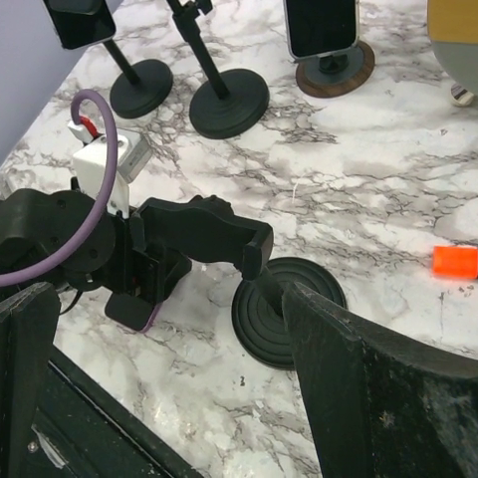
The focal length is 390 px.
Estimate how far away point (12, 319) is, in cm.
11.0
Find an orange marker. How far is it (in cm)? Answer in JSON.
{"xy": [464, 263], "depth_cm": 33.0}
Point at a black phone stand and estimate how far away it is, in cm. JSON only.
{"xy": [141, 89], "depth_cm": 61.4}
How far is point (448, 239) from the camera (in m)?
0.358
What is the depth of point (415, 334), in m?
0.338
